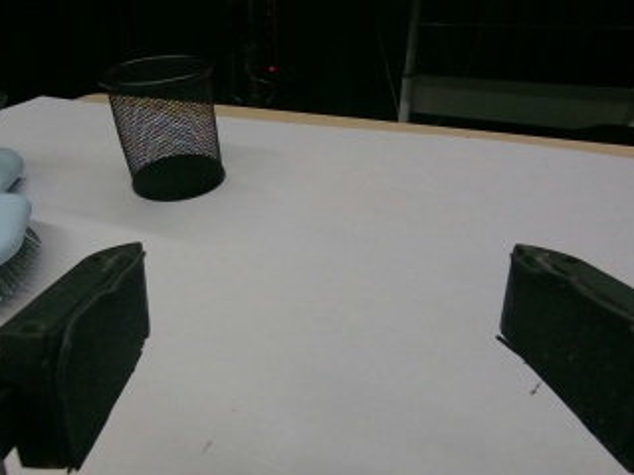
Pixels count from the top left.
From where the picture was taken, the surface at (490, 56) is about 173.7 centimeters away.
In camera coordinates, the surface at (113, 42) has a depth of 137.4 centimeters.
In the depth comparison of the surface at (18, 198) and the surface at (94, 424), the closer one is the surface at (94, 424).
The depth at the surface at (444, 341) is 23.0 centimeters.
The actual distance between the surface at (94, 424) and the surface at (191, 256) is close to 22.8 centimeters.
